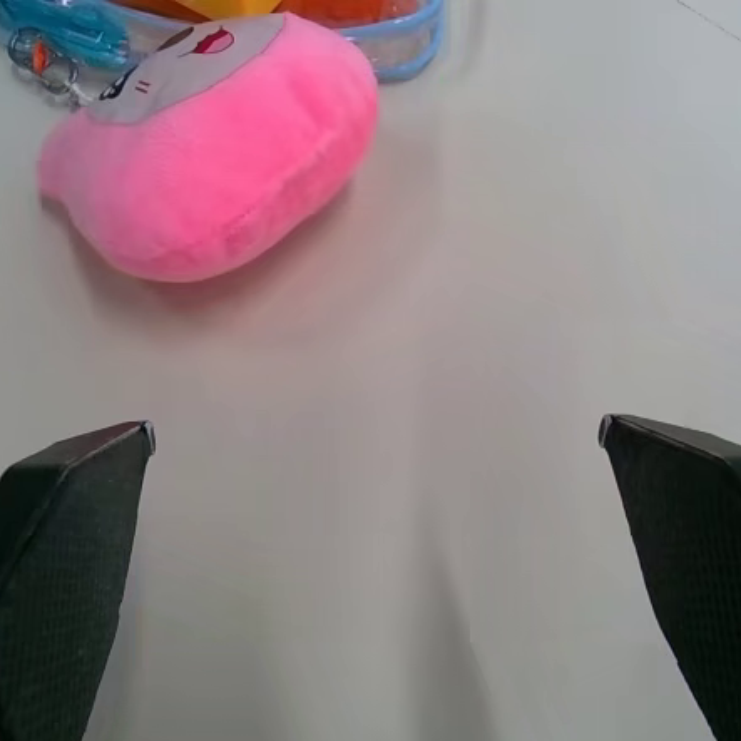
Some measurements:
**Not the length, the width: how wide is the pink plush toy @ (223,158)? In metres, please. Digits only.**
0.062

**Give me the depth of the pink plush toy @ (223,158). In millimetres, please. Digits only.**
169

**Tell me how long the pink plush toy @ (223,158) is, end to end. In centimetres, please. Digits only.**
9.7

